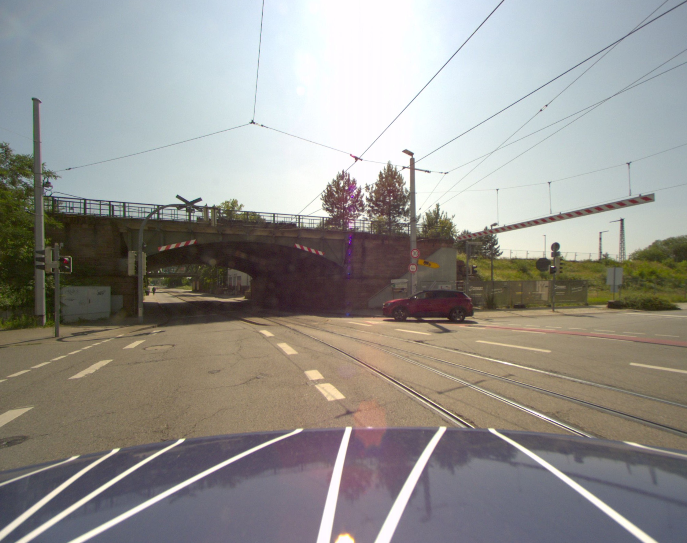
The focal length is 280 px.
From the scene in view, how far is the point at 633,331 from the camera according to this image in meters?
9.81

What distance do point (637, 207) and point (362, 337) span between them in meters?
9.79

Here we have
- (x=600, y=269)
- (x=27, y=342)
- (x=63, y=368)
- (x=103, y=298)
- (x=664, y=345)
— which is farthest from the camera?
(x=600, y=269)

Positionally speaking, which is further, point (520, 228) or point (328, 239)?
point (328, 239)

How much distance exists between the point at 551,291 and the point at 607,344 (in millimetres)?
14827

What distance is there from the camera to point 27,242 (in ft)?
41.6

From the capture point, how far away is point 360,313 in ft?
64.3

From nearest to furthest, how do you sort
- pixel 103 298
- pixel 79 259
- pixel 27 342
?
pixel 27 342, pixel 103 298, pixel 79 259

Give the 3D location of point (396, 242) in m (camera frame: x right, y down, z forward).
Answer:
(4.22, -2.26, 22.05)

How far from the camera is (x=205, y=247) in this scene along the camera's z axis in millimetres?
21605

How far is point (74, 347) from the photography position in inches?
362

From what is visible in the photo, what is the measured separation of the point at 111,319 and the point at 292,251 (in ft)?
38.4

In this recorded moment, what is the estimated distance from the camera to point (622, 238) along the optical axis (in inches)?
2612

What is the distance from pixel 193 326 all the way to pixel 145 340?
4446mm

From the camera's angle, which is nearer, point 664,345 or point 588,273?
point 664,345

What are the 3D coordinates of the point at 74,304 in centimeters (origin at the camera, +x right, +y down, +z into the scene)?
(-1292, 162, 1361)

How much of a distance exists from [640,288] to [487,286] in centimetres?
3132

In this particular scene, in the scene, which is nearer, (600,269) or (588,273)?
(588,273)

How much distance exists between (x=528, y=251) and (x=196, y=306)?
4823cm

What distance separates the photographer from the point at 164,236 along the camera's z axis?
18.2 metres

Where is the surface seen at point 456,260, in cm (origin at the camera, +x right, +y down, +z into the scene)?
(956, -90, 2333)

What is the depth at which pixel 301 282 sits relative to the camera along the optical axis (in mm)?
27311

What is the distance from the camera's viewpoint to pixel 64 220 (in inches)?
632
